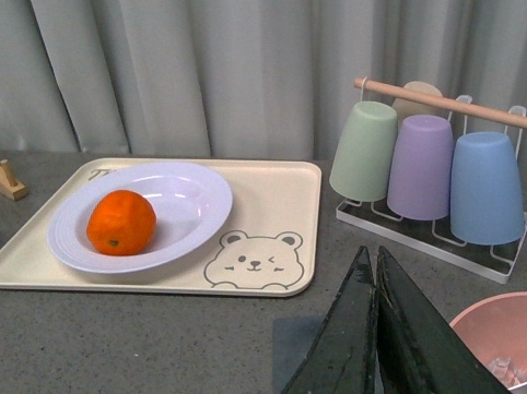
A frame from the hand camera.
Moving the orange at column 121, row 224 away from the photo's centre by pulling: which side is the puller on, right or left? -> left
If this photo were mirrored left to right, would the orange at column 121, row 224 end up on the right half? -> yes
